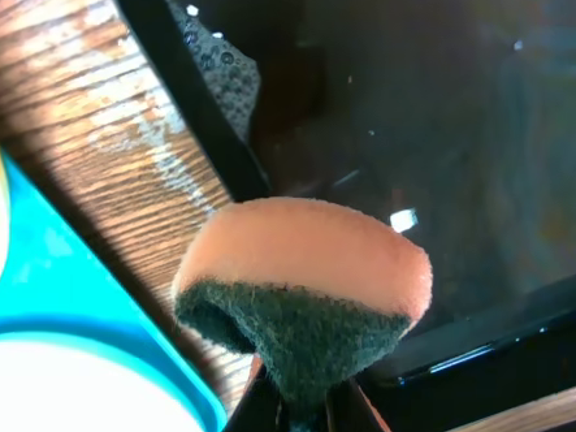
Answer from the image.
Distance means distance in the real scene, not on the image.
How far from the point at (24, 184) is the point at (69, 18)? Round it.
About 7 cm.
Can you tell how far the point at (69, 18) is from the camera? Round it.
I'd say 17 cm.
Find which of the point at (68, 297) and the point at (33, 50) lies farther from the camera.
The point at (68, 297) is farther.
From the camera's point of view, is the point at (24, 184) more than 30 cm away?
No
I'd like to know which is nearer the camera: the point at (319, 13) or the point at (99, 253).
The point at (319, 13) is in front.
